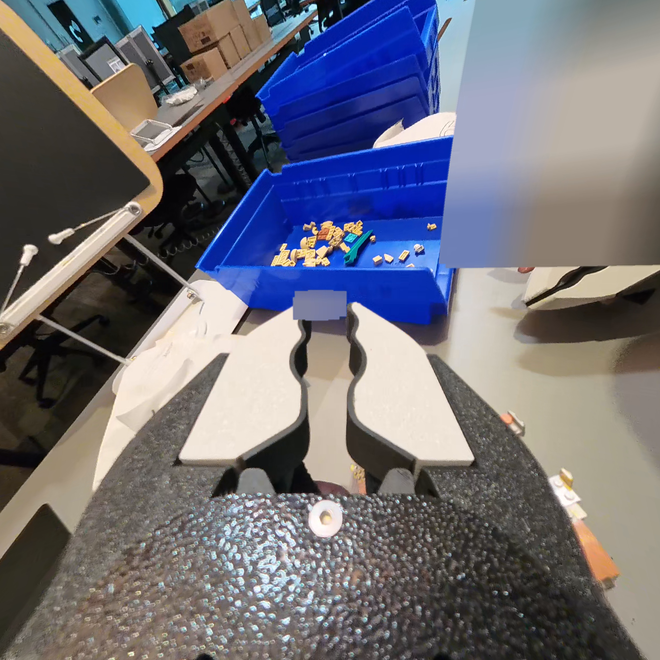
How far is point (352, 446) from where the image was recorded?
2.91 inches

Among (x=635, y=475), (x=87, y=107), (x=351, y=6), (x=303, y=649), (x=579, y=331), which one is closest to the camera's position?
(x=303, y=649)

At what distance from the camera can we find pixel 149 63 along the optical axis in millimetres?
2038

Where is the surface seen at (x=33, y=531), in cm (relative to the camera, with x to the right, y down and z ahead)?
(-35.4, 24.1, 33.1)

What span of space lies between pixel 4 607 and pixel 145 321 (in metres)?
1.902

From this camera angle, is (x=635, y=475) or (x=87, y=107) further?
(x=87, y=107)

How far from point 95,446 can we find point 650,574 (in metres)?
0.555

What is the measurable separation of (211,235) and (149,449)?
246.6 centimetres

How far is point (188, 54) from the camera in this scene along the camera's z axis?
2024mm

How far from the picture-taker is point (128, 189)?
0.360 metres

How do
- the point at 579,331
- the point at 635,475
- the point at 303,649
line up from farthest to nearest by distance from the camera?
the point at 579,331 > the point at 635,475 > the point at 303,649

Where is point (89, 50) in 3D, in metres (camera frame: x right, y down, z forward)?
(-1.436, -1.671, 1.656)

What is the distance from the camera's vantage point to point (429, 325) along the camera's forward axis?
1.031ft

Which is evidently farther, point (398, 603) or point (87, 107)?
point (87, 107)

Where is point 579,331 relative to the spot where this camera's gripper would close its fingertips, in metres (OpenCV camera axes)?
(0.235, 0.012, 0.118)

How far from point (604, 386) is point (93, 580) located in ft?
1.074

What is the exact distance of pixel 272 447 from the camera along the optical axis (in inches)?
2.60

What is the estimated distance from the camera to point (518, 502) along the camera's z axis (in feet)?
0.181

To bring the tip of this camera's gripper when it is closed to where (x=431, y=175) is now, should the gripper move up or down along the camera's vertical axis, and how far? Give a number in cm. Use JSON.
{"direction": "up", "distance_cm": 19.0}

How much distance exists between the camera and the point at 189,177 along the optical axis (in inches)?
76.47

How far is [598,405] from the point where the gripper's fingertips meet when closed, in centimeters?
24.6

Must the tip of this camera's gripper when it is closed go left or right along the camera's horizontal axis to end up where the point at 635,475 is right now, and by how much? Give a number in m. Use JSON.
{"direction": "right", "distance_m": 0.219}

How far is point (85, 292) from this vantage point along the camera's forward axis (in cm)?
243.8

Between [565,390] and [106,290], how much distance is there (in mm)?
3002

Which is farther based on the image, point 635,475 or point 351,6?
point 351,6

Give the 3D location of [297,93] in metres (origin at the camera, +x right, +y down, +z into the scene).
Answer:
(-0.056, -0.413, 0.484)

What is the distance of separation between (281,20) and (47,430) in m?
6.059
